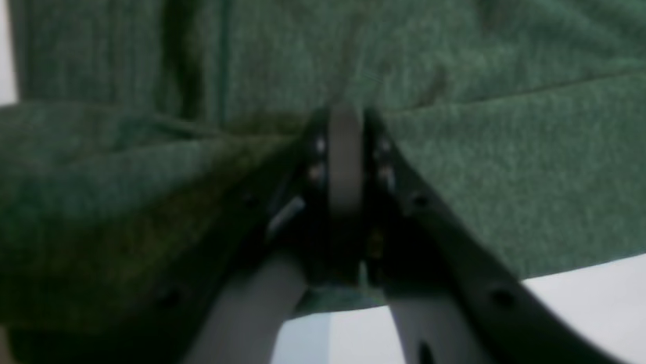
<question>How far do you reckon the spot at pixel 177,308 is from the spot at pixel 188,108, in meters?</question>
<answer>0.067</answer>
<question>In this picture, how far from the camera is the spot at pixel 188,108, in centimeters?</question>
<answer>11.6</answer>
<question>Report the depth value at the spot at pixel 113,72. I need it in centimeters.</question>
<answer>11.5</answer>
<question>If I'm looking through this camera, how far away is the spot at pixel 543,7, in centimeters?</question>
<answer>14.2</answer>
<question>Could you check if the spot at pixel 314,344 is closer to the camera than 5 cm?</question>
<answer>no</answer>
